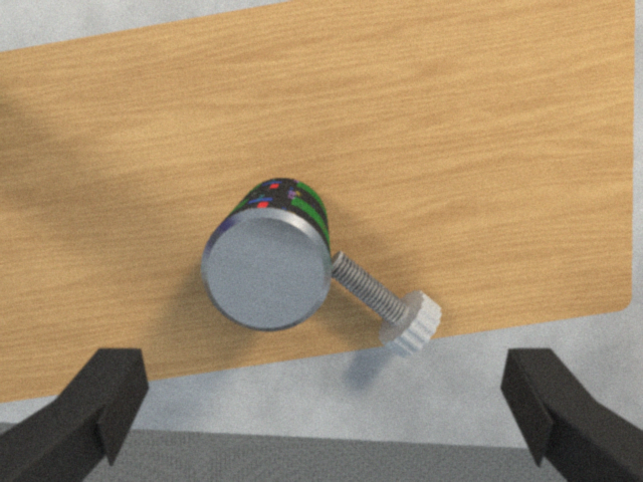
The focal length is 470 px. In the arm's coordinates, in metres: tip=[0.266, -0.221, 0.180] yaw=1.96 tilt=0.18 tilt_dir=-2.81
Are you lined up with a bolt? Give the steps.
Bolt: at (400, 315)
Where the gripper would land: (321, 239)
Offset right in the image ≈ 0.057 m
Offset up in the image ≈ -0.080 m
Image right, in the arm's axes = (cos(yaw), sin(yaw)) = (cos(1.96), sin(1.96)) = (-0.379, 0.925)
Image up, in the arm's axes = (-sin(yaw), cos(yaw)) = (-0.925, -0.379)
Move = offset right × image right + offset up × image up = 0.057 × (-0.379, 0.925) + (-0.080) × (-0.925, -0.379) = (0.052, 0.083) m
Goal = tip + move = (0.266, -0.221) + (0.052, 0.083) = (0.318, -0.138) m
Length of the move = √(0.052² + 0.083²) = 0.098 m
Lined up (within 0.02 m)? 0.098 ≥ 0.02, so no
